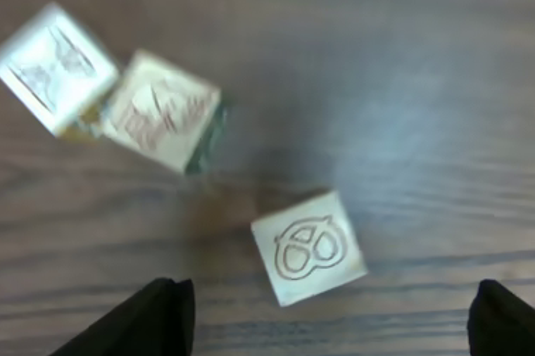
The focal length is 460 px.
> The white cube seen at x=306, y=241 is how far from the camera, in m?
~0.146 m.
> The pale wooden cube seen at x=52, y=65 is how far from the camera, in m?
~0.147 m.
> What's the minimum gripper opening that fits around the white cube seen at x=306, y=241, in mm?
~30 mm.
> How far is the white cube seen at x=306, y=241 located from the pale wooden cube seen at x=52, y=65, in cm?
~10.0 cm.
